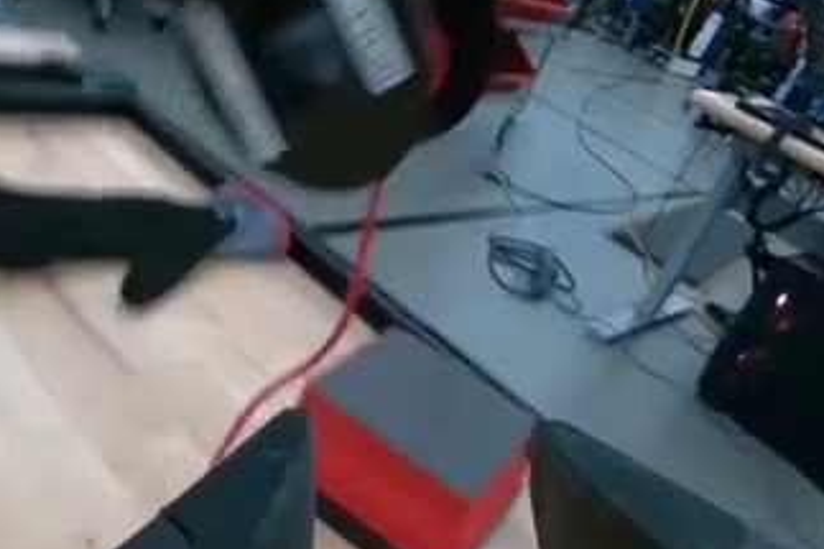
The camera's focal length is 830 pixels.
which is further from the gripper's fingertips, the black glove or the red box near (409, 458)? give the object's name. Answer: The black glove
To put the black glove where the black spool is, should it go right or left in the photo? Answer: Right
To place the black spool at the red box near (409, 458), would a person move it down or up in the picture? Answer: Down
